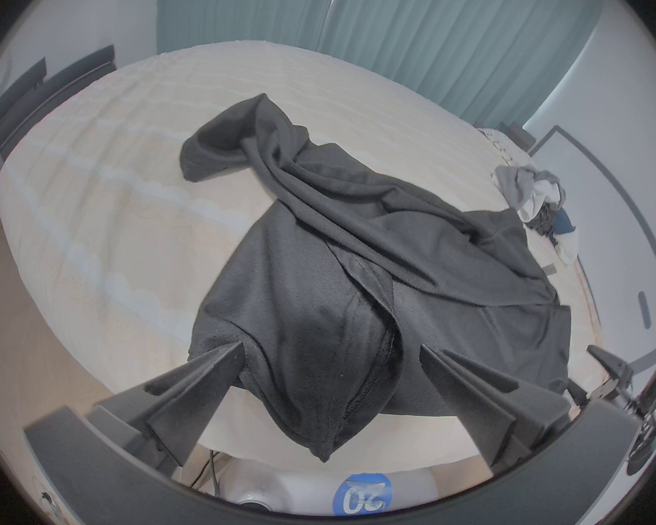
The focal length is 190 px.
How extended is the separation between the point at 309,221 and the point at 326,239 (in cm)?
1.7

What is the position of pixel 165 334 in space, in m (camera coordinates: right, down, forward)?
(-0.088, 0.040, 0.081)

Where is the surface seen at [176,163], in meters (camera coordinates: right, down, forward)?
(-0.138, -0.088, 0.132)

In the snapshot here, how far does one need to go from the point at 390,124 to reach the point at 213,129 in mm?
320

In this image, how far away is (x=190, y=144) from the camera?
4.50 inches

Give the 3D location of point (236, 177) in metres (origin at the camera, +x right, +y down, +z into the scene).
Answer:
(-0.077, -0.070, 0.143)

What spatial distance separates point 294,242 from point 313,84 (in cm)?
42.5

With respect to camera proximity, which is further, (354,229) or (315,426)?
(354,229)

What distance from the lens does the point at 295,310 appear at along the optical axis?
4.01 inches

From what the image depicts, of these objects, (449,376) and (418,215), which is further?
(418,215)

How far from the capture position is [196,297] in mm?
95

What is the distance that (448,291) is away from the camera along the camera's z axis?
0.134 metres

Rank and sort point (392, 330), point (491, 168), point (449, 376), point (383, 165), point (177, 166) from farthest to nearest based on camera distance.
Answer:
point (491, 168), point (383, 165), point (177, 166), point (392, 330), point (449, 376)

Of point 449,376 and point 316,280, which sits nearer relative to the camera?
point 449,376

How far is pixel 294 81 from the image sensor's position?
0.301m

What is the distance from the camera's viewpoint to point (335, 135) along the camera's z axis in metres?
0.217

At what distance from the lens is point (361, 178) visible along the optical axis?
0.477 feet

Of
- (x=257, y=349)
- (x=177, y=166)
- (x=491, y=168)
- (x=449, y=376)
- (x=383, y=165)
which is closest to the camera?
(x=449, y=376)

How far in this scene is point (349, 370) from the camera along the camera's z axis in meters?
0.094

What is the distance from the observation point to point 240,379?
84 millimetres

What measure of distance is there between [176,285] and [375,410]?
0.134 metres

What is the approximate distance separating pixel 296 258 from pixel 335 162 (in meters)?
0.103

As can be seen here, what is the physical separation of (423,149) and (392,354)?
0.345m
